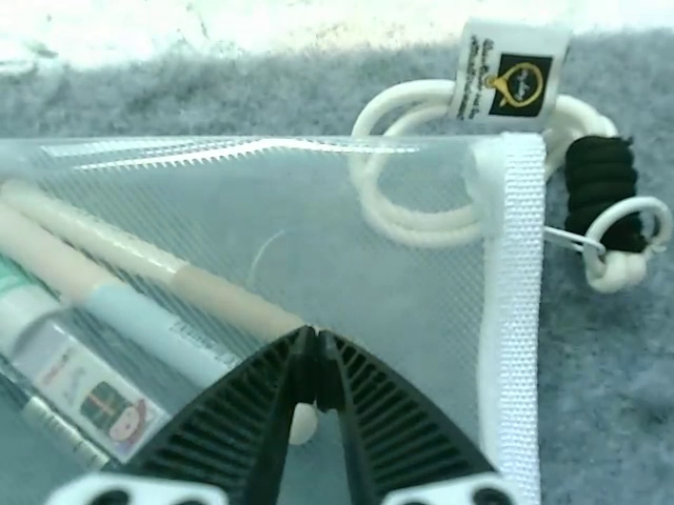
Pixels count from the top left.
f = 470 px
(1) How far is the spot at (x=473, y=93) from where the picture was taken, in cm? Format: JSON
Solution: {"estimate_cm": 15.2}
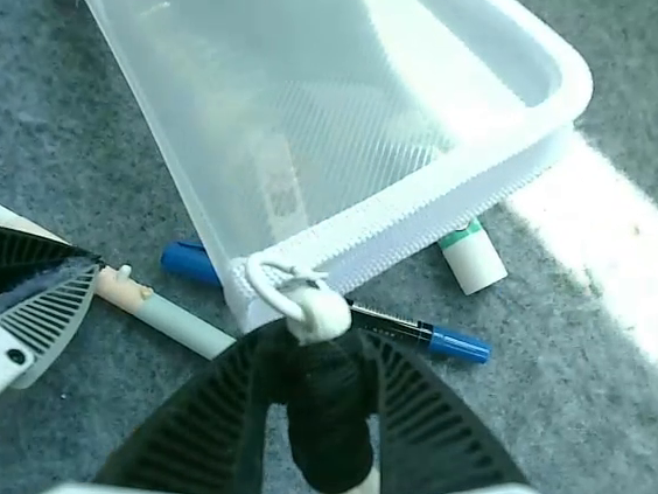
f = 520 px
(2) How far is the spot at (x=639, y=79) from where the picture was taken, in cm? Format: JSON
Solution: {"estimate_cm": 25.0}
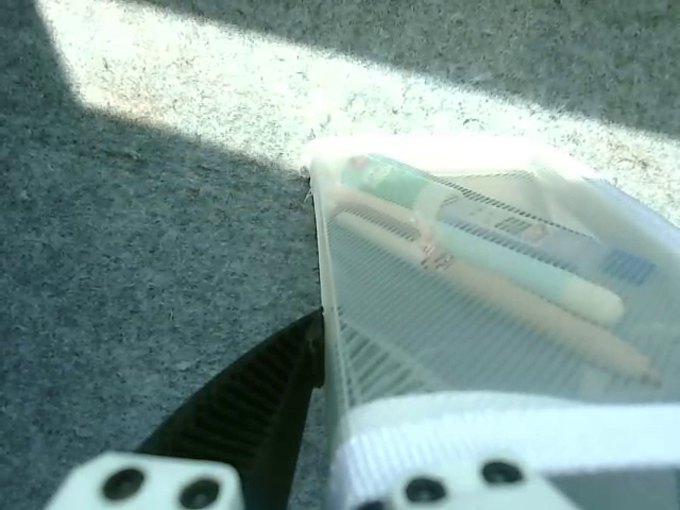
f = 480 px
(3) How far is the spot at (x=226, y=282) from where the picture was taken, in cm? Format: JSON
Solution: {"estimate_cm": 26.1}
